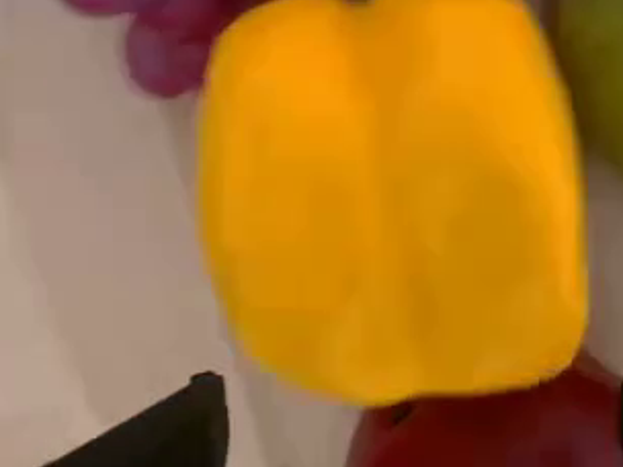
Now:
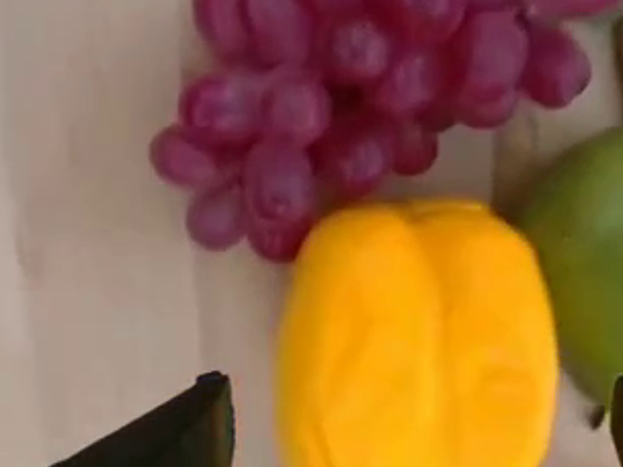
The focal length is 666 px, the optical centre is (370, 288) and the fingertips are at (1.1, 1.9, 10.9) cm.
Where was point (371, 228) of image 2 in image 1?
[274, 22]
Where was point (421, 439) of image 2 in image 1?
[376, 307]
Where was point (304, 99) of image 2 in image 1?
out of view
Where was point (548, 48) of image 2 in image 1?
out of view
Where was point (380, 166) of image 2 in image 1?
out of view
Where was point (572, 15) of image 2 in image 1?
out of view
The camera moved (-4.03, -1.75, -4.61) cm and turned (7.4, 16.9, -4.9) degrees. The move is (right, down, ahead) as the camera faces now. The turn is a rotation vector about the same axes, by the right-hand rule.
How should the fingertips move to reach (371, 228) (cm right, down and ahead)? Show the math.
Match in image 1: (274, 22)
Lens distortion: small
Corrected for the turn = (274, 22) rotated by (-7.4, -16.9, 4.9) degrees = (89, 84)
Shift in x = 89 - 371 = -282 px
Pixels from centre = 89 - 370 = -281 px
Depth = (focal length * move right - pixels from centre * move ahead) / shift = (666 * (-4.03) - (-281) * (-4.61)) / (-282) = (-2683.98 - 1295.41) / (-282) = -3979.39 / (-282) = 14.1 cm
Right of the camera = (x - centre x) * depth / focal length = (371 - 370) * 14.1 / 666 = 0.0 cm
Down from the camera = (y - centre y) * depth / focal length = (228 - 288) * 14.1 / 666 = -1.3 cm
Offset = (right, down, depth) - fingertips = (0.0, -1.3, 14.1) - (1.1, 1.9, 10.9) = (-1.1, -3.2, 3.2) cm
Between the fingers? no
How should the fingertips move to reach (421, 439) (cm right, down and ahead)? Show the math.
Match in image 1: (376, 307)
Lens distortion: small
Corrected for the turn = (376, 307) rotated by (-7.4, -16.9, 4.9) degrees = (167, 389)
Shift in x = 167 - 421 = -254 px
Pixels from centre = 167 - 370 = -203 px
Depth = (focal length * move right - pixels from centre * move ahead) / shift = (666 * (-4.03) - (-203) * (-4.61)) / (-254) = (-2683.98 - 935.83) / (-254) = -3619.81 / (-254) = 14.3 cm
Right of the camera = (x - centre x) * depth / focal length = (421 - 370) * 14.3 / 666 = 1.1 cm
Down from the camera = (y - centre y) * depth / focal length = (439 - 288) * 14.3 / 666 = 3.2 cm
Offset = (right, down, depth) - fingertips = (1.1, 3.2, 14.3) - (1.1, 1.9, 10.9) = (0.0, 1.3, 3.4) cm
Between the fingers? no
